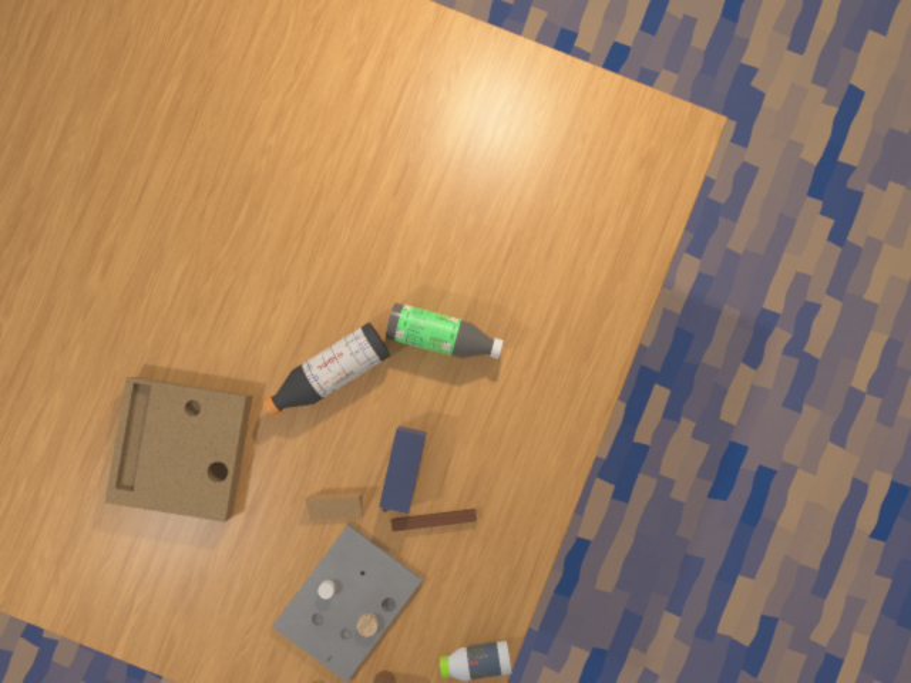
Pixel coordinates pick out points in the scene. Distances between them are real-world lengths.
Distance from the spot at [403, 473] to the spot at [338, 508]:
12.6 centimetres
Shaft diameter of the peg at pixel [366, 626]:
3.2 centimetres
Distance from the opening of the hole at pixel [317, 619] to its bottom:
0.8 centimetres
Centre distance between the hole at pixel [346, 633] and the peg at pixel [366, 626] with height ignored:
3.8 centimetres
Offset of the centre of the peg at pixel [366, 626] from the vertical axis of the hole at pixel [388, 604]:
4.3 centimetres
